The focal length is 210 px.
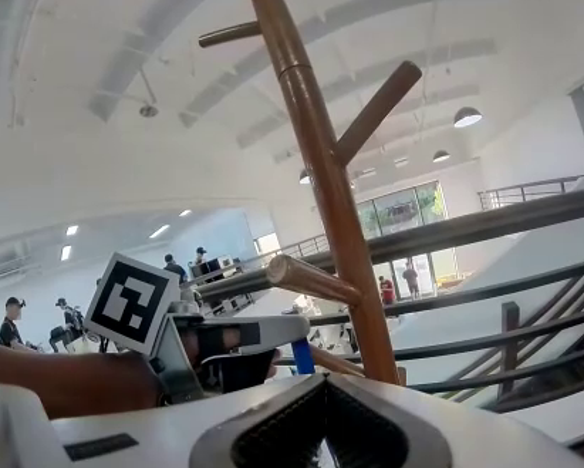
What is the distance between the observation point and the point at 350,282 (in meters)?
0.164

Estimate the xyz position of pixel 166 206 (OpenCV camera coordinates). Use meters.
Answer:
(-2.080, -0.492, 3.476)

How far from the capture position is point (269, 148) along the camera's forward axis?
513.2 centimetres

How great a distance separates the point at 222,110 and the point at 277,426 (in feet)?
14.509

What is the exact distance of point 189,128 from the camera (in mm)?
3728

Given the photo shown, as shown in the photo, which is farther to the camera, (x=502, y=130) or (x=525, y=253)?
(x=502, y=130)

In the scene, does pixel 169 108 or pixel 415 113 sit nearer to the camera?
pixel 169 108

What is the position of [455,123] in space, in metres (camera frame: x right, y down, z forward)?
(2.564, -1.957, 2.820)

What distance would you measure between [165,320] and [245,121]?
461.6cm

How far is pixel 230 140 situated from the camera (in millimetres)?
4500

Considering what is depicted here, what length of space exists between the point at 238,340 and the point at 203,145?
14.804 feet

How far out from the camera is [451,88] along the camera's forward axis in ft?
10.976

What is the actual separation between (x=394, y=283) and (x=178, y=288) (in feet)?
20.856

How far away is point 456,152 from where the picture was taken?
4.559 meters

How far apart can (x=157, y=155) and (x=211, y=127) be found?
3.814 feet

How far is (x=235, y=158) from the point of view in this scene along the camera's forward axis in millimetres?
4574

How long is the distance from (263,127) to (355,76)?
6.590 feet

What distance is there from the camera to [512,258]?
136.4 centimetres

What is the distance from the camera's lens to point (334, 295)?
14.4 cm

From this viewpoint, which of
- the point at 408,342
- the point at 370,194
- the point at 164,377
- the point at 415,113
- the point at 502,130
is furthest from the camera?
the point at 370,194

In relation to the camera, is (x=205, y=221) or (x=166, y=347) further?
(x=205, y=221)

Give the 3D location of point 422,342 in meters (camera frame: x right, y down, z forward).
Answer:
(1.364, 1.114, 1.805)

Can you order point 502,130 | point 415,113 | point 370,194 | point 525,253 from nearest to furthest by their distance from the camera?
point 525,253, point 502,130, point 415,113, point 370,194
